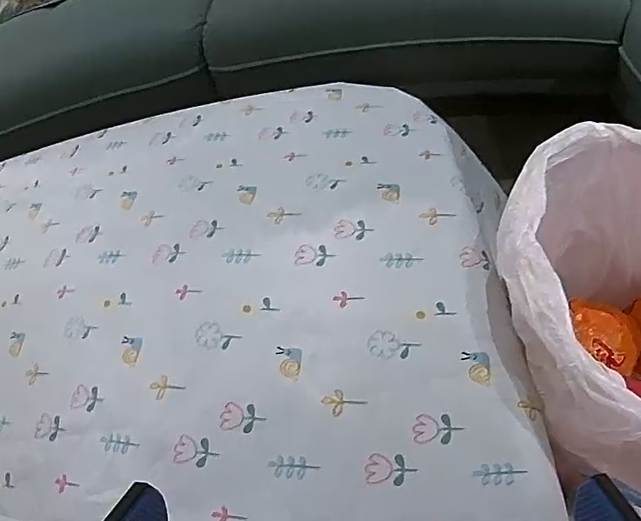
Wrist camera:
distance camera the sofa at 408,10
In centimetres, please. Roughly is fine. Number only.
73

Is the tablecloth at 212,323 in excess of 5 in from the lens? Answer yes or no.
Yes

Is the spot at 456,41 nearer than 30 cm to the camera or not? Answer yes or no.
No

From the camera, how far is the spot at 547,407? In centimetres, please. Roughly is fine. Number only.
24

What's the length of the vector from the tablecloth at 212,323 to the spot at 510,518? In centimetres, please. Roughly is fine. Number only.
19

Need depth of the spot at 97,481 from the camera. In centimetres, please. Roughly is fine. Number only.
24

